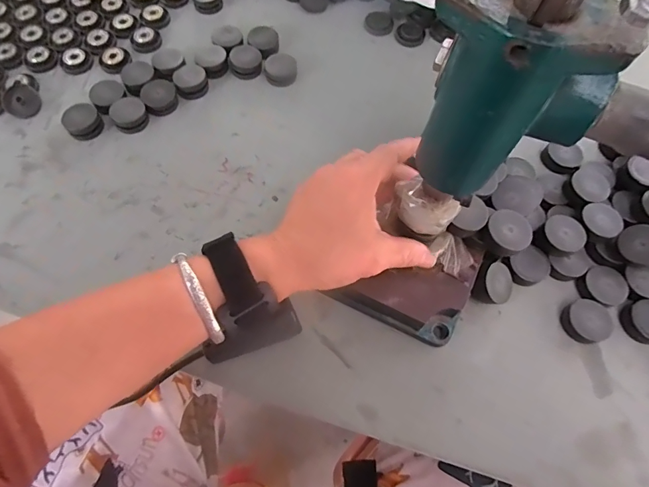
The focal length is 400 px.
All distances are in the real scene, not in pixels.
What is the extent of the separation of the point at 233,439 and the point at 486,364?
79.6cm

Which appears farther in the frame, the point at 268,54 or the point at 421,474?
the point at 268,54

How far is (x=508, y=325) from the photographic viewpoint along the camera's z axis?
327mm

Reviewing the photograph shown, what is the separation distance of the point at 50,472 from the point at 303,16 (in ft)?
1.714

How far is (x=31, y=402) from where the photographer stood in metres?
0.188

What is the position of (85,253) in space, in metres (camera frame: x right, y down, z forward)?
(-0.203, 0.008, 0.330)

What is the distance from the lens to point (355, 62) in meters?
0.441

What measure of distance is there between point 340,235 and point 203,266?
0.086m

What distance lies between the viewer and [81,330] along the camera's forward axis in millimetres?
200

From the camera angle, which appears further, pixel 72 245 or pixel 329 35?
pixel 329 35

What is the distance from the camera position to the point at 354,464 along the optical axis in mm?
371

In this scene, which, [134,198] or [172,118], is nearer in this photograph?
[134,198]

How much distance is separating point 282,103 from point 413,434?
326mm

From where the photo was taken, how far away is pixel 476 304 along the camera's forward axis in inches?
13.13

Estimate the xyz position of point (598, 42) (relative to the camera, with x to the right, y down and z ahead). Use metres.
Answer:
(0.095, -0.070, 0.144)

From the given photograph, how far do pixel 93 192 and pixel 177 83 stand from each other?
0.137 metres

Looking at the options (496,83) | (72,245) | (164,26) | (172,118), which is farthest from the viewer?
(164,26)

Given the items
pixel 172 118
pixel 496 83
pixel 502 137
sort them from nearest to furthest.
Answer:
1. pixel 496 83
2. pixel 502 137
3. pixel 172 118

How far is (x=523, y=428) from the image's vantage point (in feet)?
0.960

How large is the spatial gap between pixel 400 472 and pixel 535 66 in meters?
0.333

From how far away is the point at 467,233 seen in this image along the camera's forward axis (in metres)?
0.307

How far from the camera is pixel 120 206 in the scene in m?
0.351

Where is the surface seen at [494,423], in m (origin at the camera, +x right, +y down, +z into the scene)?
(0.122, 0.130, 0.295)
